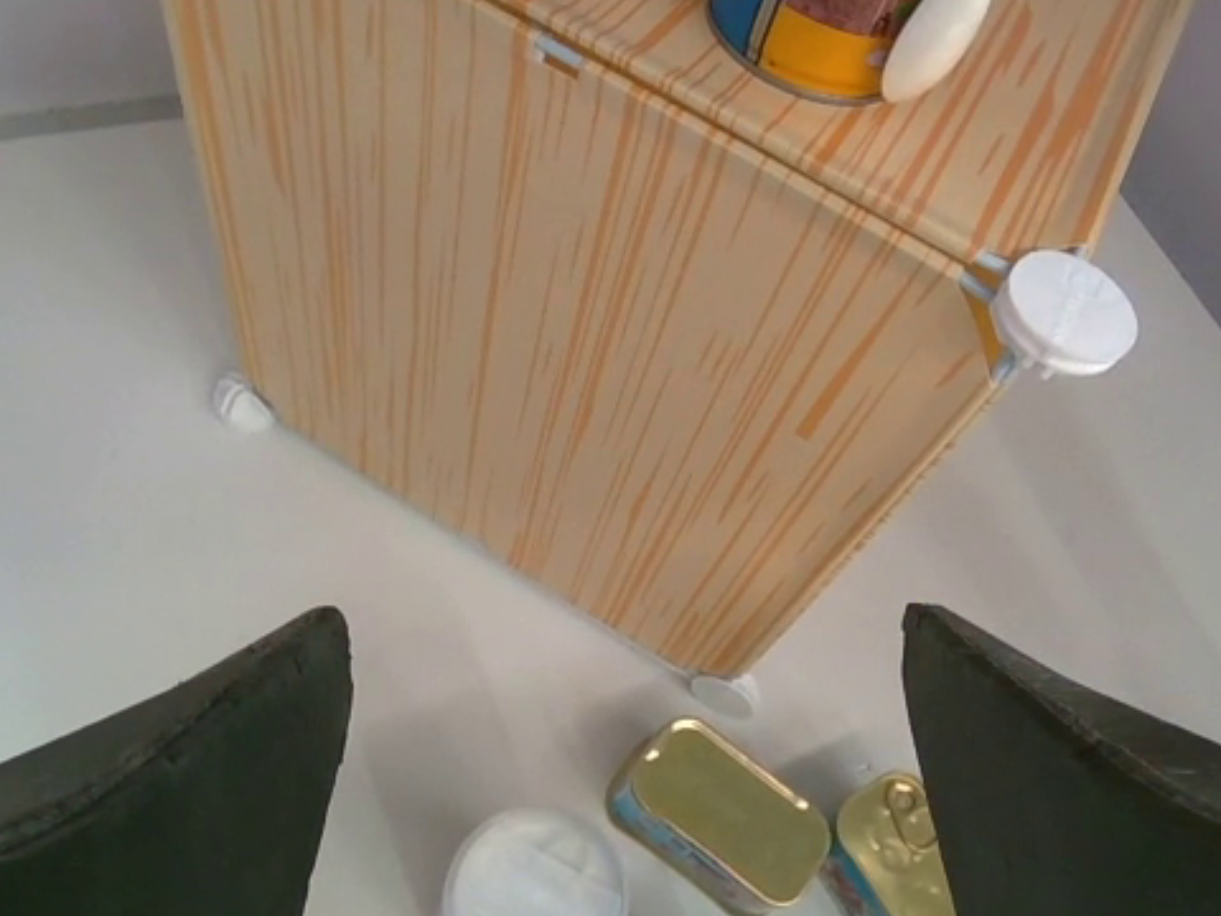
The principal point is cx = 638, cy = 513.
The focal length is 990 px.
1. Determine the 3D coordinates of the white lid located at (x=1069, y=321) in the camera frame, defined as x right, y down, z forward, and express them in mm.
(108, -48, 248)
